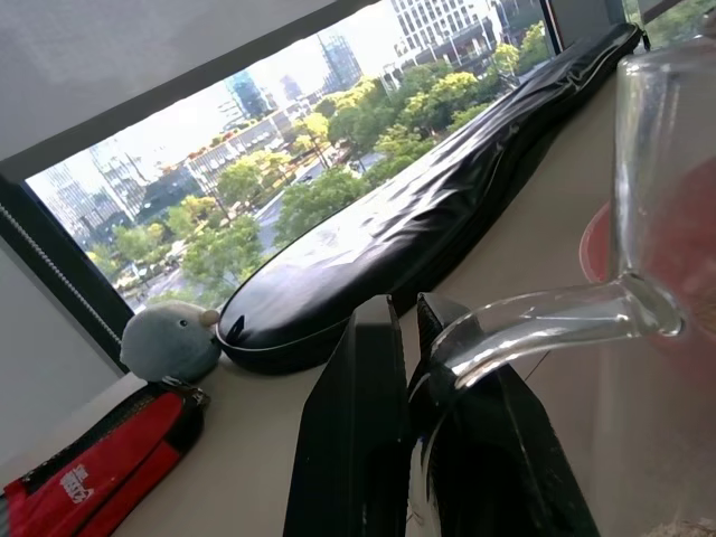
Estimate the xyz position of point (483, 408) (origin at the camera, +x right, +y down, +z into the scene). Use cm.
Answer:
(1.7, 1.9, 6.2)

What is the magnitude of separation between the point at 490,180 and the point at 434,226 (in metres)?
0.068

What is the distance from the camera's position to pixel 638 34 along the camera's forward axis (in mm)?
517

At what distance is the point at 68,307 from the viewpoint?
22.19 inches

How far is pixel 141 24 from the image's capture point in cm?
60.2

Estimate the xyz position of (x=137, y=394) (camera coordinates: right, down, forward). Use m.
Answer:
(-0.171, 0.093, 0.335)

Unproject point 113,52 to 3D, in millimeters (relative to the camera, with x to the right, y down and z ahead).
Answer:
(-332, -296, 587)

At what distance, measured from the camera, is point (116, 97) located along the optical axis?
58.7 centimetres

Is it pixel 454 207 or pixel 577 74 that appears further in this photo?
pixel 577 74

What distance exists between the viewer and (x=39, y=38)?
54.5 cm

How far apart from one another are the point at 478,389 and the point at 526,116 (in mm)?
393

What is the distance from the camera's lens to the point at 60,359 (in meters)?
0.558

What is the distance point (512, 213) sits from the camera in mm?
336

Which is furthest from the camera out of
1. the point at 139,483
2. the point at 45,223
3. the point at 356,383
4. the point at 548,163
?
the point at 45,223

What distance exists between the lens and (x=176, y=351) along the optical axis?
33.4cm

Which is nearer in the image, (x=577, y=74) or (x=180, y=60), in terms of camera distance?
(x=577, y=74)

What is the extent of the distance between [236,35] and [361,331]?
2.451 feet

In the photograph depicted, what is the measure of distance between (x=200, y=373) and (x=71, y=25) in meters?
0.512

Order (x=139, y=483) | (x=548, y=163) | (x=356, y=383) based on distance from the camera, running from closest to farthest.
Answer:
(x=356, y=383)
(x=139, y=483)
(x=548, y=163)

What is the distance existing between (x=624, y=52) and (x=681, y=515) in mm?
543

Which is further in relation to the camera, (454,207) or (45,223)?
(45,223)

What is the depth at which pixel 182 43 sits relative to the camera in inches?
25.05

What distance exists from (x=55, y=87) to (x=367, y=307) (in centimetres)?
65.4
